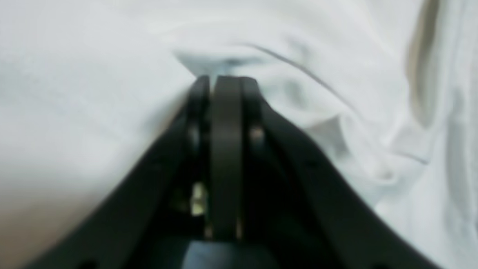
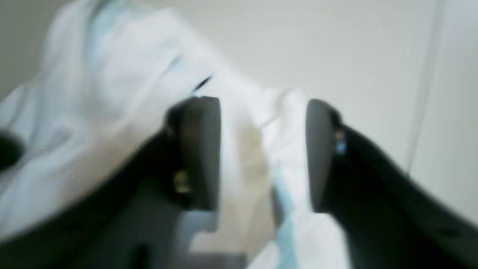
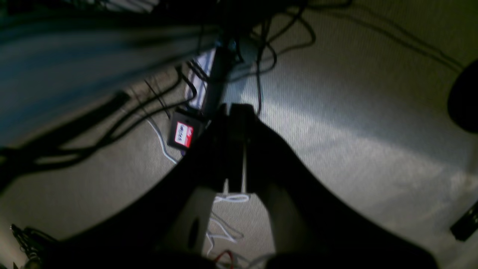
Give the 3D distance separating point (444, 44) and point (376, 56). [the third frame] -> 115 millimetres
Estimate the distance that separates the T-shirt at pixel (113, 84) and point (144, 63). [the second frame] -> 29 millimetres
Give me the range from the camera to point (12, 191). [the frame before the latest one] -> 200 millimetres
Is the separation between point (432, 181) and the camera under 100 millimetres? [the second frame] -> no
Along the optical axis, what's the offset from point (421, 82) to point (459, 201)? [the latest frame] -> 110 millimetres
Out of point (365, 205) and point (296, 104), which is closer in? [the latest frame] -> point (296, 104)
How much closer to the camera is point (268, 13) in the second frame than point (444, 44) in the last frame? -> 112 millimetres
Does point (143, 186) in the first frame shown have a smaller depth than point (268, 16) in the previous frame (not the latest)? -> yes
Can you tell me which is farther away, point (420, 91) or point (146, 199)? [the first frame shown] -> point (420, 91)
